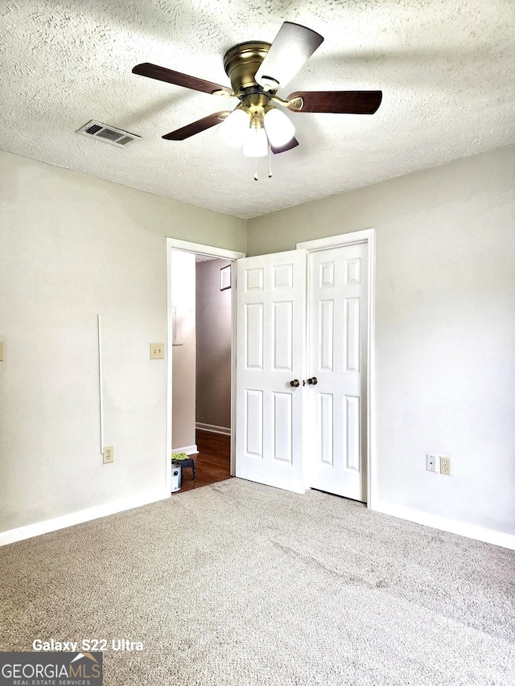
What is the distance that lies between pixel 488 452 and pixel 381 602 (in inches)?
46.6

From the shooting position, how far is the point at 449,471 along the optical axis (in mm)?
2904

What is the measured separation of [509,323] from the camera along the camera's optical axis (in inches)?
105

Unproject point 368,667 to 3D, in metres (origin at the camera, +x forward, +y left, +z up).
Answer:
(1.69, -0.42, -1.23)

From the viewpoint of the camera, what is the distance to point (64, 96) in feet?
6.97

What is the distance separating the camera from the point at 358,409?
3.46 metres

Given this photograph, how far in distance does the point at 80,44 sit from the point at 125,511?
2860 mm

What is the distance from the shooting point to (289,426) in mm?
3721

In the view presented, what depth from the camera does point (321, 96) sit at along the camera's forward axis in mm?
1608

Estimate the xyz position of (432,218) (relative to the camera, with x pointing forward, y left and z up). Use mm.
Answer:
(3004, -1175, 837)

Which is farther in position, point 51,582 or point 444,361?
point 444,361

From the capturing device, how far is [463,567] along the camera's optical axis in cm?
245

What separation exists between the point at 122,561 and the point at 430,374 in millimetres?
2222

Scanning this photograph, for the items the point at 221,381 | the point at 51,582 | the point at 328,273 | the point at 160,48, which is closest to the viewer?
the point at 160,48

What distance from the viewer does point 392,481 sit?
10.5 ft

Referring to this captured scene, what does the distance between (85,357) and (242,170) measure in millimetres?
1671

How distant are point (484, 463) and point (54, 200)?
3227 mm

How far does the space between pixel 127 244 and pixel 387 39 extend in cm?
224

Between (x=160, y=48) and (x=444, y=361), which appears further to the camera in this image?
(x=444, y=361)

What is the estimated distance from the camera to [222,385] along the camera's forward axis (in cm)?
630

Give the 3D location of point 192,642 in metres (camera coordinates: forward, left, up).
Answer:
(1.83, 0.26, -1.22)

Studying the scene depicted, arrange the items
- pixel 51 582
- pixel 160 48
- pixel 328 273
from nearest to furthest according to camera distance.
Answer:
pixel 160 48, pixel 51 582, pixel 328 273

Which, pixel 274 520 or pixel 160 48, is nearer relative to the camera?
pixel 160 48
